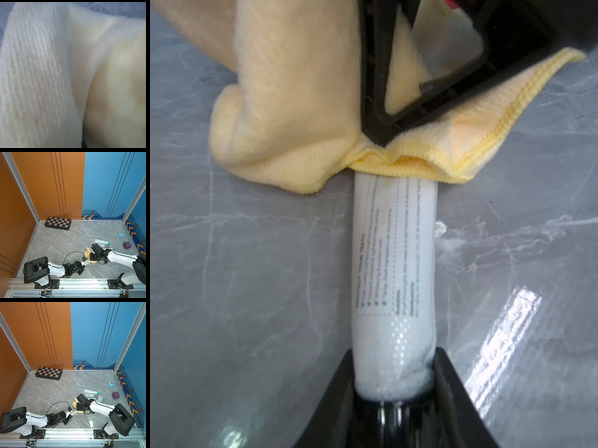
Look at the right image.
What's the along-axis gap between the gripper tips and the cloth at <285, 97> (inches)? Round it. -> 1
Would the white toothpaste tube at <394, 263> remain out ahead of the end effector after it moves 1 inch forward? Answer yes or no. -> no
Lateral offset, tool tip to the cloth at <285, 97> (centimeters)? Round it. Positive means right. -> -4
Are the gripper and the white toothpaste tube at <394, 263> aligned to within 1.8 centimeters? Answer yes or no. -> no
